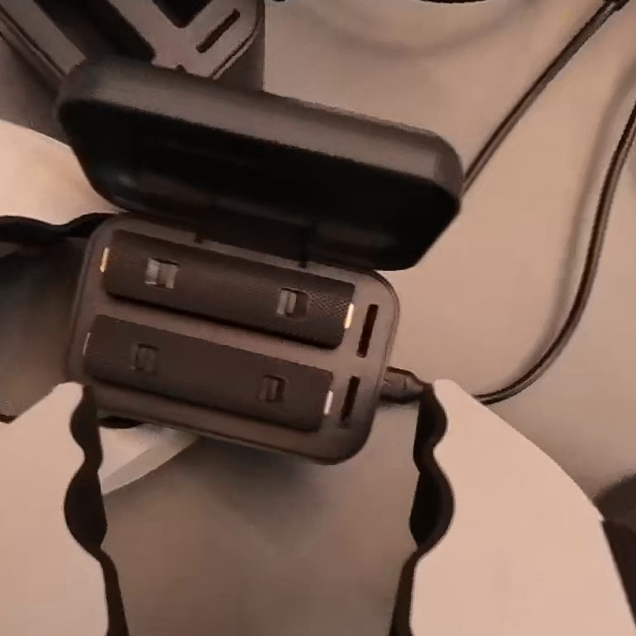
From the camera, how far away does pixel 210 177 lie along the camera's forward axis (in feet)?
0.452

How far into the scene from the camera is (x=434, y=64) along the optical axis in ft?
0.702

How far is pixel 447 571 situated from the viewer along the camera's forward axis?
79 mm

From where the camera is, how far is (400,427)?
20.1 cm

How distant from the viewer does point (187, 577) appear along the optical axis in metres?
0.189
